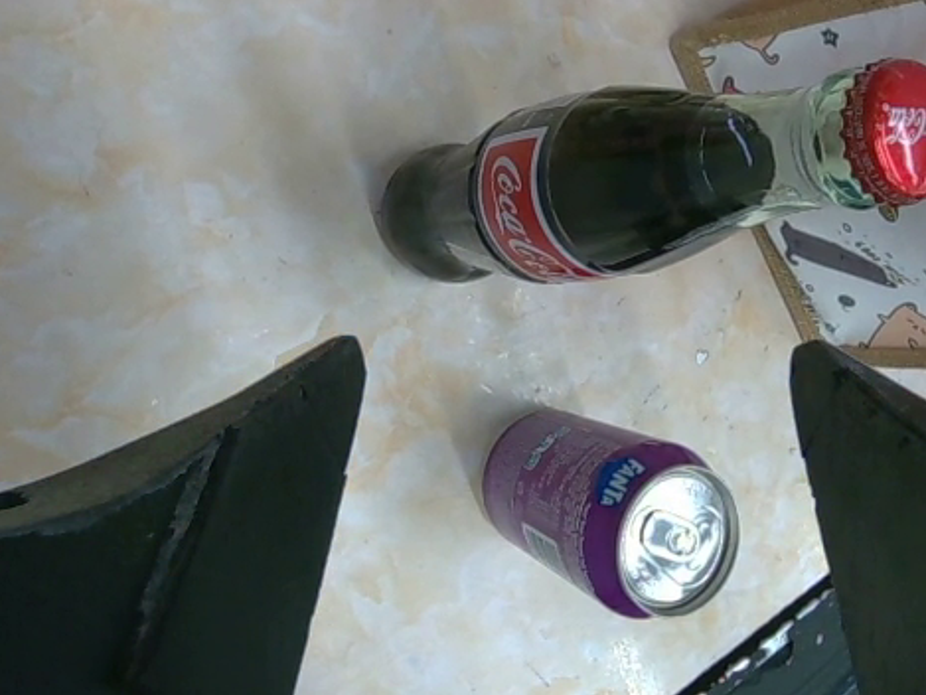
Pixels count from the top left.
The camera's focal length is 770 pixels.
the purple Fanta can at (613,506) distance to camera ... 26.9 centimeters
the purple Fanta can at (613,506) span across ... 6.0 centimeters
